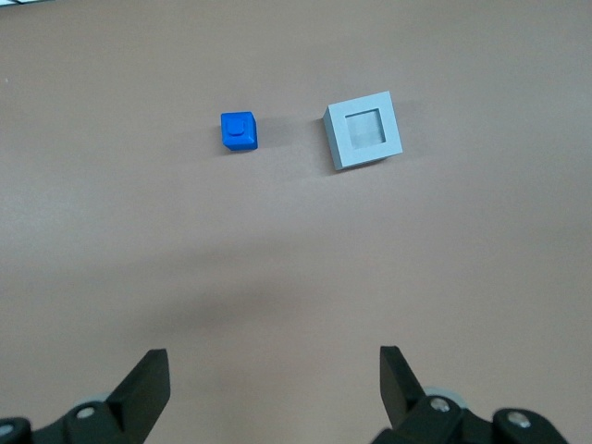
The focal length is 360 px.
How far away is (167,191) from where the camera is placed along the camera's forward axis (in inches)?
23.04

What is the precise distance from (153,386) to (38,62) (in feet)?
2.160

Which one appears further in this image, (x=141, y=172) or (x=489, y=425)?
(x=141, y=172)

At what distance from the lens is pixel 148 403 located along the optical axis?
122 millimetres

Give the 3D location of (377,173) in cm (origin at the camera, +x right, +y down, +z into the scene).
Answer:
(12.8, -8.1, 59.0)

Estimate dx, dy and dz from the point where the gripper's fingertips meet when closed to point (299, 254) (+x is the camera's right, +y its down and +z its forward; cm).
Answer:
(0.8, 0.0, 43.8)

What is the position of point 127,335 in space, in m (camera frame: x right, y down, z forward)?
(-0.289, 0.188, 0.591)

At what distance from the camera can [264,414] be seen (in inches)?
23.82

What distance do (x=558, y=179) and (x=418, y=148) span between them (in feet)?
0.811

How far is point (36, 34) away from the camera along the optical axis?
56.8 cm

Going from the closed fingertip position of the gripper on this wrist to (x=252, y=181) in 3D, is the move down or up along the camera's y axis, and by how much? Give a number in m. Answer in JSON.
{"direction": "up", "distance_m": 0.121}

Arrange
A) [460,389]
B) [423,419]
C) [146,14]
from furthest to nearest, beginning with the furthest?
[460,389], [146,14], [423,419]

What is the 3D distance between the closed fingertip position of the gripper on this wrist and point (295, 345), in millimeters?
470

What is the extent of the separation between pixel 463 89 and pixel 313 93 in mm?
253

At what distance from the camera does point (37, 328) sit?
0.585 meters

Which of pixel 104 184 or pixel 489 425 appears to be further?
pixel 104 184

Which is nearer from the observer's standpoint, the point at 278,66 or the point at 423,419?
the point at 423,419

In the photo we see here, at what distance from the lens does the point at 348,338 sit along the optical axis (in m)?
0.600

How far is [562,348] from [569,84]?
0.452m

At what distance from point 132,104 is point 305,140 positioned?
0.288m

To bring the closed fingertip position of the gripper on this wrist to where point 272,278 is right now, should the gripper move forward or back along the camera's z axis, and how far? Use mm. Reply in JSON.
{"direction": "forward", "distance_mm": 439}

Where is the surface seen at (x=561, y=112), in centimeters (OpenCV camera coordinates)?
(44.0, -18.6, 59.6)

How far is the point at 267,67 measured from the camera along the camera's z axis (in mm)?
581

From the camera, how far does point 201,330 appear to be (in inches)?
23.41

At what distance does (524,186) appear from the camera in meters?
0.600

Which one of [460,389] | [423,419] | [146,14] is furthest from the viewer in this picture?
[460,389]

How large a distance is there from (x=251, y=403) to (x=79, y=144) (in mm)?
516
